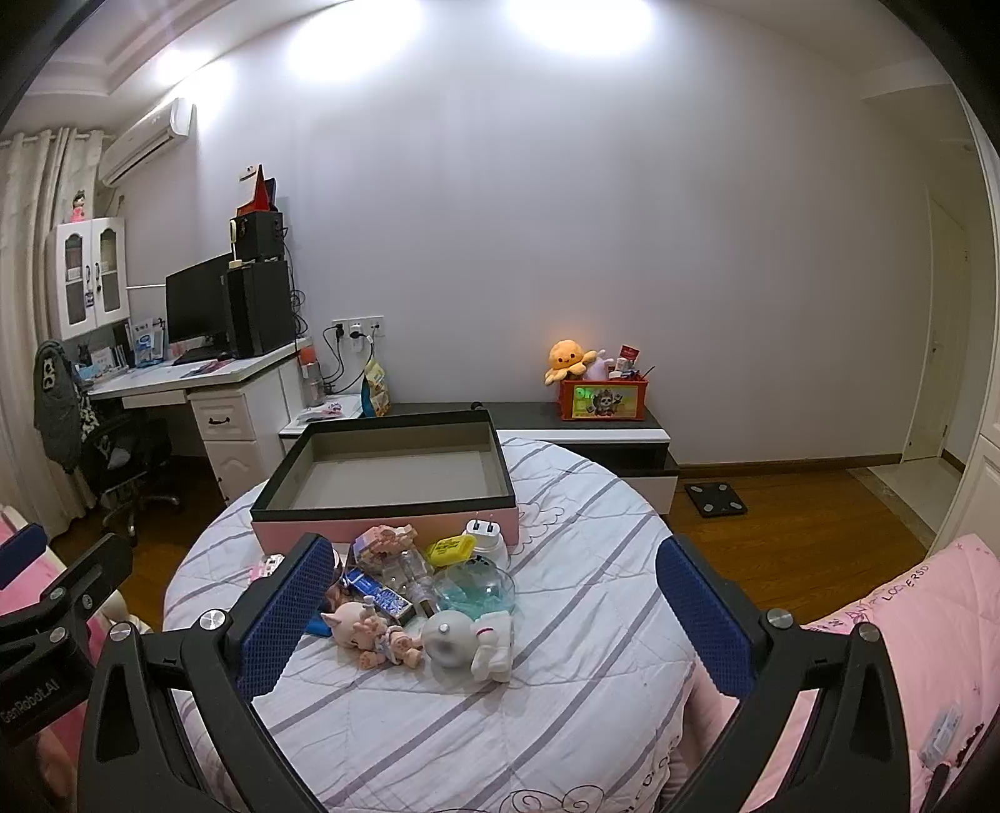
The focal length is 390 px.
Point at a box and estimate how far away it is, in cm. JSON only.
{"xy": [616, 399], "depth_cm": 138.7}
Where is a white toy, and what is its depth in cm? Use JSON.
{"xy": [494, 630], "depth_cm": 23.4}
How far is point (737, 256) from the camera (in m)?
1.315
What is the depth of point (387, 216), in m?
1.355
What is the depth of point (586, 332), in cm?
150.8
